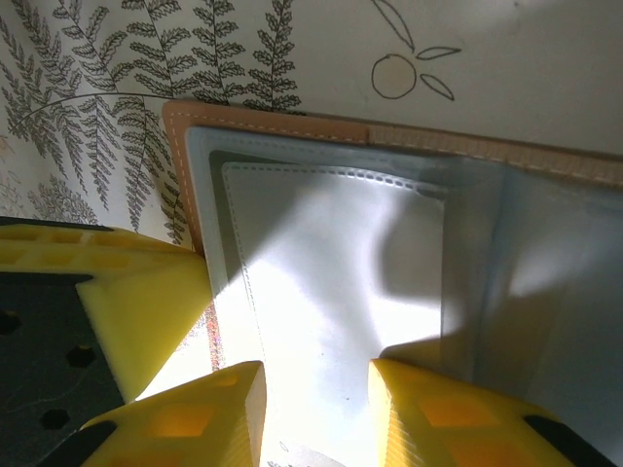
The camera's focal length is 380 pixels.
Q: When you look at this photo, can you tell me which of the two, the surface at <24, 183> or the grey-blue pocket @ <332, 263>, is positioned farther away from the camera that took it?
A: The surface at <24, 183>
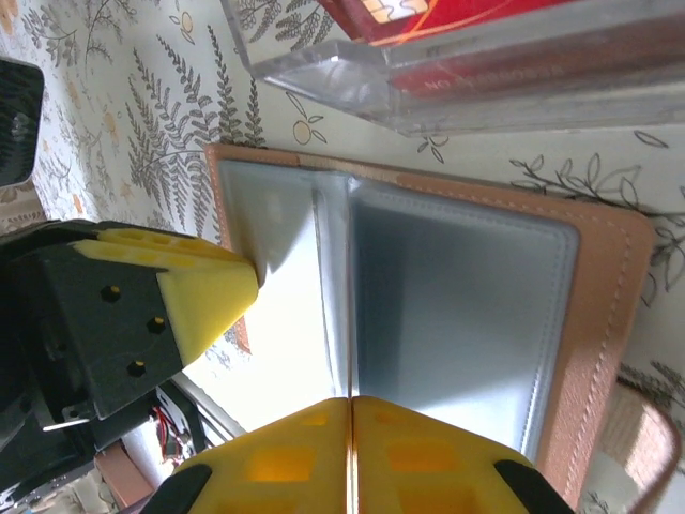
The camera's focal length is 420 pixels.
Q: When you look at this photo, can you tell me which of the two, the surface at <69, 17> or the surface at <484, 468>, is positioned farther away from the camera that took it?
A: The surface at <69, 17>
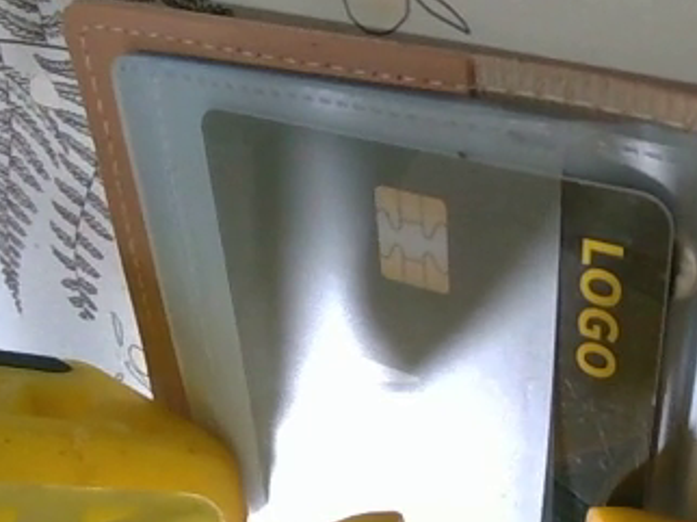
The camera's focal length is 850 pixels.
Q: When you look at this photo, can you tell me which of the two, the surface at <672, 16> or the dark credit card @ <444, 273>, is positioned farther away from the camera that took it?
A: The dark credit card @ <444, 273>
